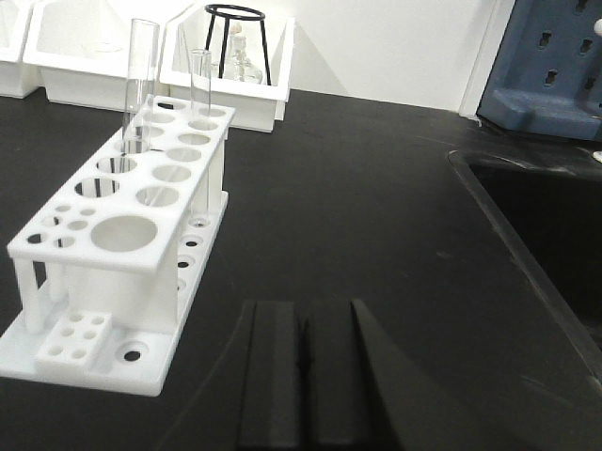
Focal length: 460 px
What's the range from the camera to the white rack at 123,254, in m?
0.223 m.
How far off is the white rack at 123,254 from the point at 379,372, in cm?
approx 17.2 cm
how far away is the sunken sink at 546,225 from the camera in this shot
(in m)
The camera is 0.665 m from the sunken sink at 546,225.
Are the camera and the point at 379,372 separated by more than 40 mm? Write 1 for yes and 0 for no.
1
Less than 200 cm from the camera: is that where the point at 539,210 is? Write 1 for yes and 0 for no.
1
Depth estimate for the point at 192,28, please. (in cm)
The point at 192,28 sits about 66.0 cm away.
